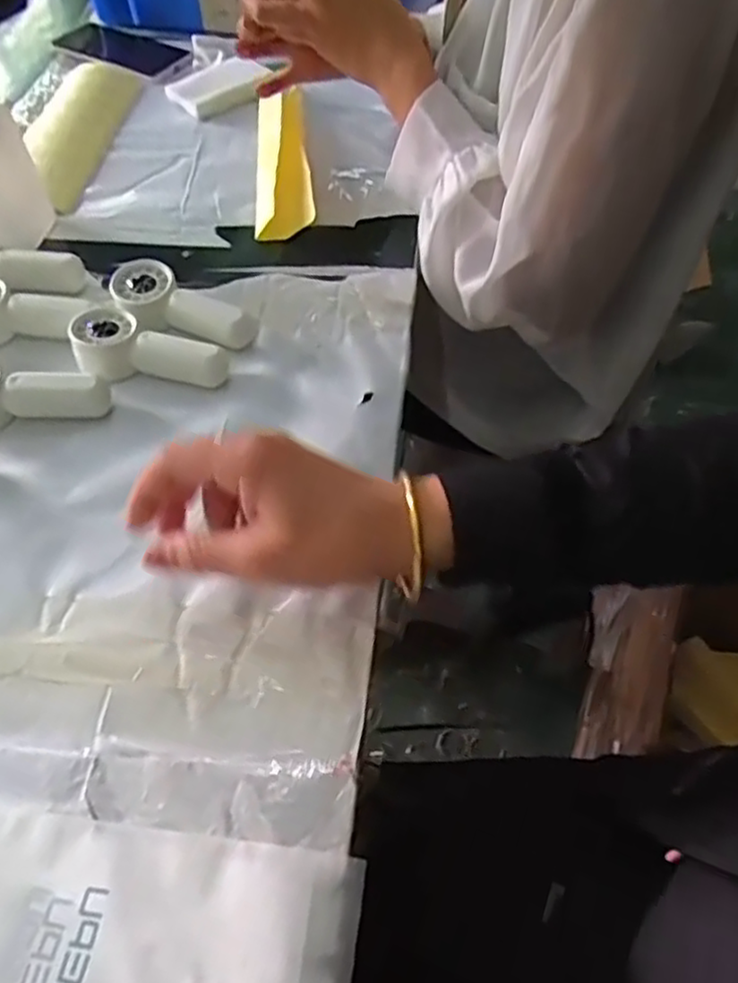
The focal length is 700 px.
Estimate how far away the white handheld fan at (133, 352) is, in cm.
49.8
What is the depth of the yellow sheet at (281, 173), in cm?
65.7
